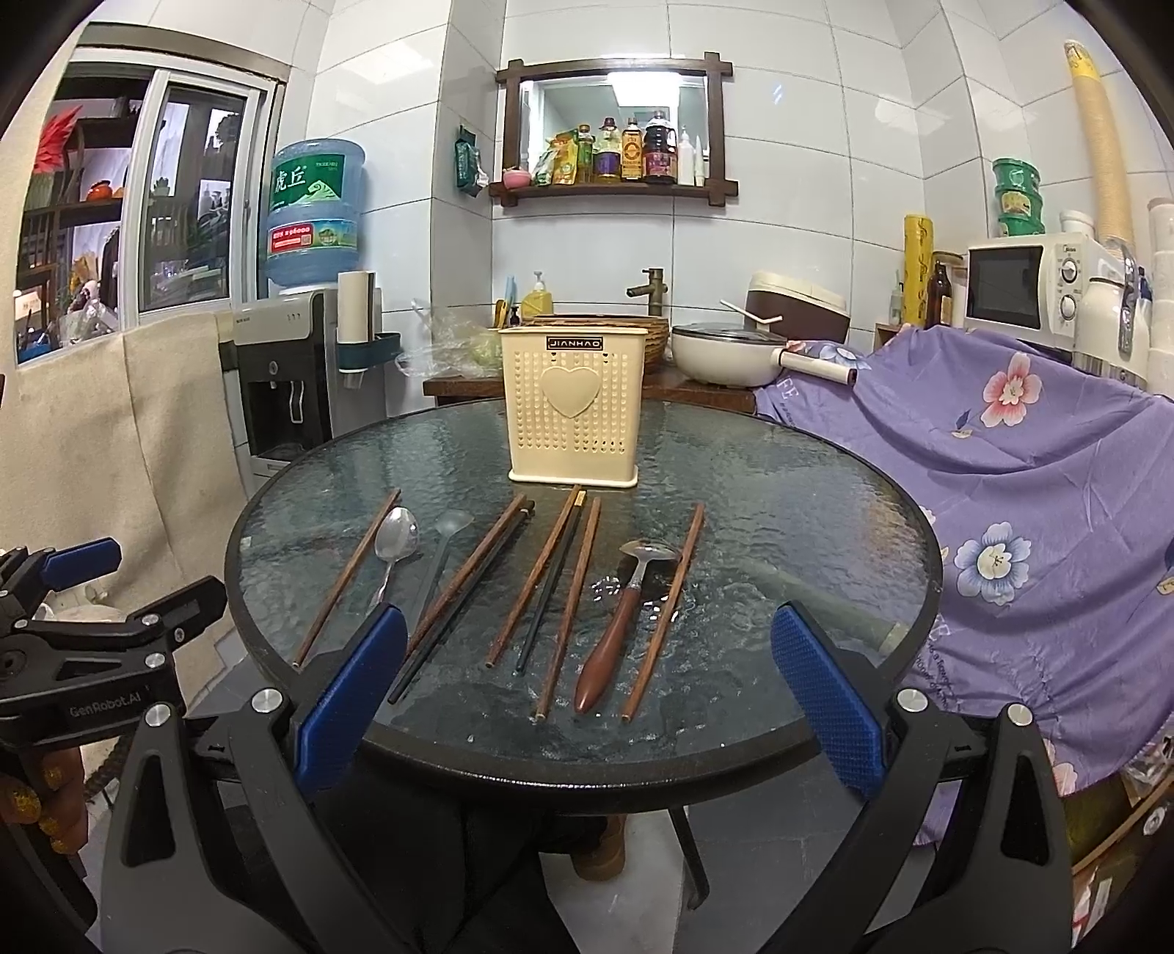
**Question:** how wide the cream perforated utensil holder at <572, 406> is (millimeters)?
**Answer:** 132 mm or so.

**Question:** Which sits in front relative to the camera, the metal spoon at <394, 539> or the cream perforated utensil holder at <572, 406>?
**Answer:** Looks like the metal spoon.

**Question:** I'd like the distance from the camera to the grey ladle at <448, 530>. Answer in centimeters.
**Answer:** Its depth is about 37 cm.

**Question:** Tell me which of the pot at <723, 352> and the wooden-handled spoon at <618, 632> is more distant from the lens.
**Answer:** Looks like the pot.

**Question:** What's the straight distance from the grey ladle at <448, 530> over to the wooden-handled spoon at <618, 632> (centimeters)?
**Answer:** Roughly 19 cm.

